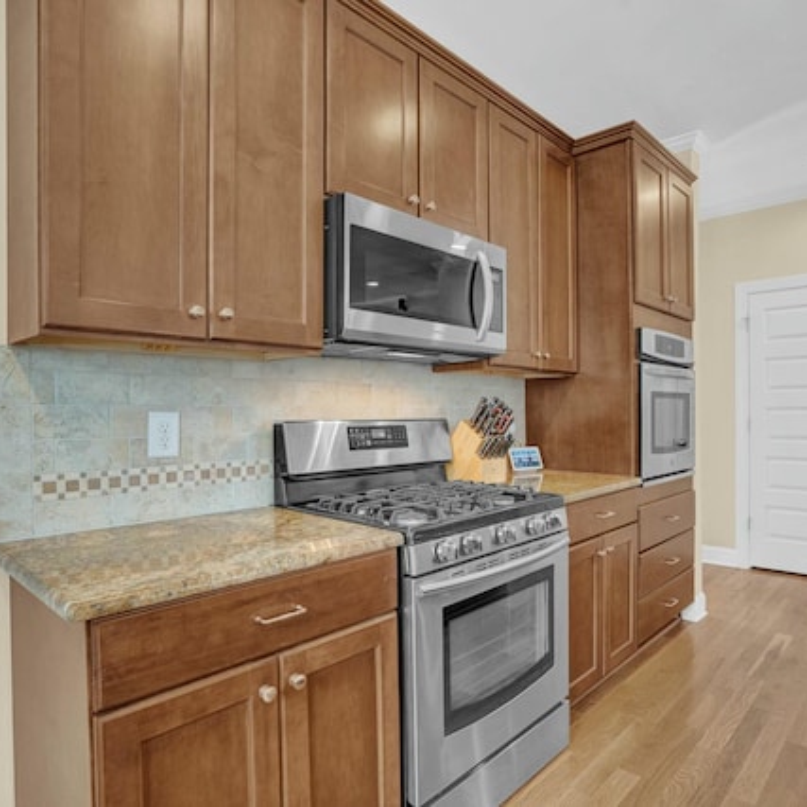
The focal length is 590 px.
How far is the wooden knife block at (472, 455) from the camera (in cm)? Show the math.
Endpoints: (446, 467), (509, 467)
True size ≈ 27.7 cm
Size in the image = 509 - 446 = 63 px
Distance = focal length · true size / size in the image = 590 · 27.7 / 63 = 259.4 cm
